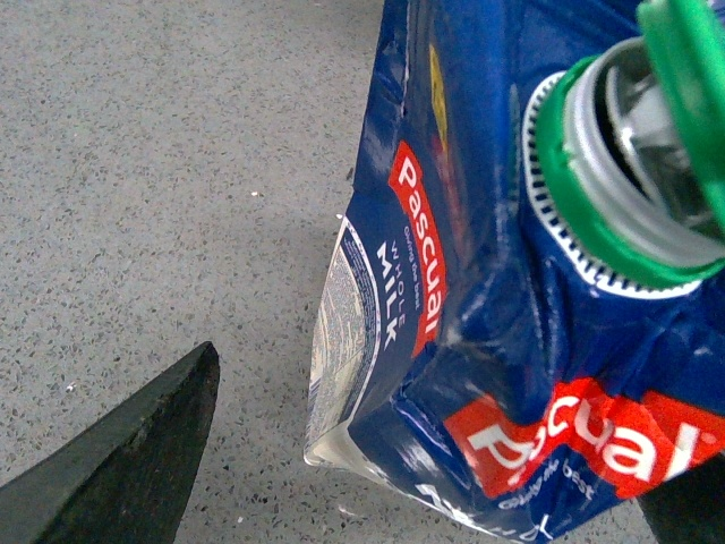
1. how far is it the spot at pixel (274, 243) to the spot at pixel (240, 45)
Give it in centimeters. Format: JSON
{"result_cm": 17.8}
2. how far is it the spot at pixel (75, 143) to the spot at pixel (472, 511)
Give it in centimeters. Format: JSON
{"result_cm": 30.2}
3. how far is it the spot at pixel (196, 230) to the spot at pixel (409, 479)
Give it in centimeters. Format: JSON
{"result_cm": 20.5}
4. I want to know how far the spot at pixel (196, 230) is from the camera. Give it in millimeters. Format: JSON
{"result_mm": 256}
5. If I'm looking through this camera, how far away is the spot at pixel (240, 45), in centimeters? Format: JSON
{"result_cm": 33.8}
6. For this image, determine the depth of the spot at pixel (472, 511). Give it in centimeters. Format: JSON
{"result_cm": 7.5}
